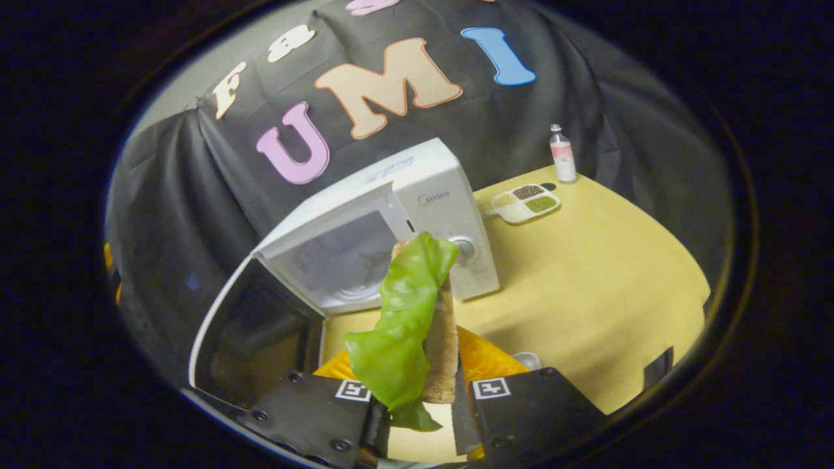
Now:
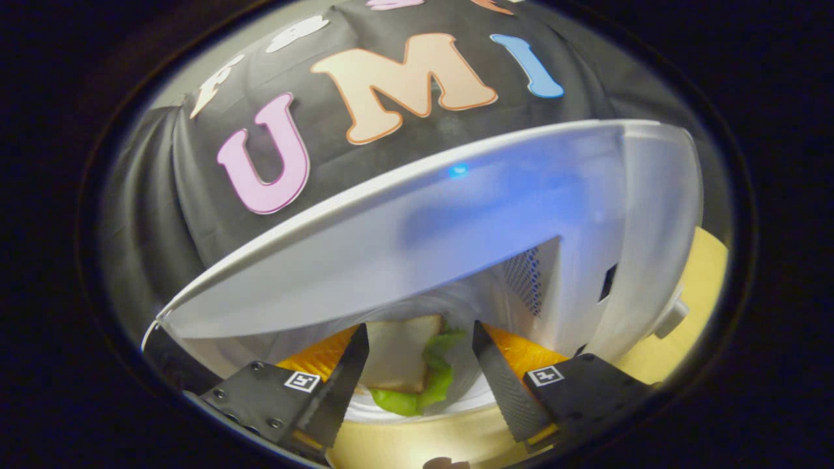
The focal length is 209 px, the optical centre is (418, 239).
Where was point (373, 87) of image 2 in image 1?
[363, 97]
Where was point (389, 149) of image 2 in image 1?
[381, 138]
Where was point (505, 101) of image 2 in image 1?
[471, 93]
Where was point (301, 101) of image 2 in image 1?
[314, 108]
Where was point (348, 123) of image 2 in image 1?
[350, 124]
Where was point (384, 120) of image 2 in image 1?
[374, 121]
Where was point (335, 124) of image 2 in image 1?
[341, 124]
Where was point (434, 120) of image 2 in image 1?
[412, 116]
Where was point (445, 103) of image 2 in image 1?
[418, 103]
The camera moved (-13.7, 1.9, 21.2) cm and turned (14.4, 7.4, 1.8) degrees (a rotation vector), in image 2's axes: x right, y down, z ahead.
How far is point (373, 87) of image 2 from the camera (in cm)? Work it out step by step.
Match in image 1: (363, 97)
Lens distortion: too large to triangulate
Depth by eye: about 30.9 cm
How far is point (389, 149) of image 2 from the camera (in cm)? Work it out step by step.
Match in image 1: (381, 138)
Lens distortion: too large to triangulate
Depth by eye: about 39.3 cm
